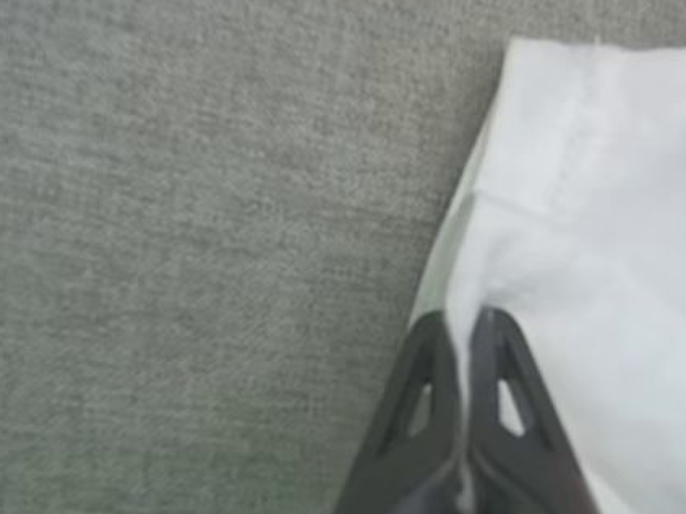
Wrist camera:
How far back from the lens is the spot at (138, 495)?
11.1 cm
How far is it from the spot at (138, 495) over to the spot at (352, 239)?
4.7 cm
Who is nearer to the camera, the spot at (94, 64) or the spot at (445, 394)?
the spot at (445, 394)
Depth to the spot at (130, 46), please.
11.2 cm
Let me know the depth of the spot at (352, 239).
12.0 cm
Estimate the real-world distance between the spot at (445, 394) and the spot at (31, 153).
6.3 cm
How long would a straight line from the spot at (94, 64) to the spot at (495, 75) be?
6.1 cm
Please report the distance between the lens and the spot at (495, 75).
12.8 cm
